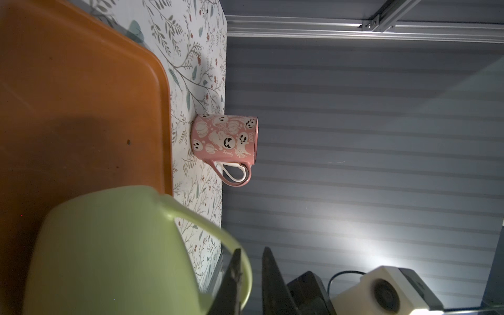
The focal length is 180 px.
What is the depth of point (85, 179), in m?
0.128
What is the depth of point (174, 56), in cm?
24.5
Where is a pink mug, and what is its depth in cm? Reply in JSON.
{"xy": [223, 135], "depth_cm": 30.6}
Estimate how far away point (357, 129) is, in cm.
57.0
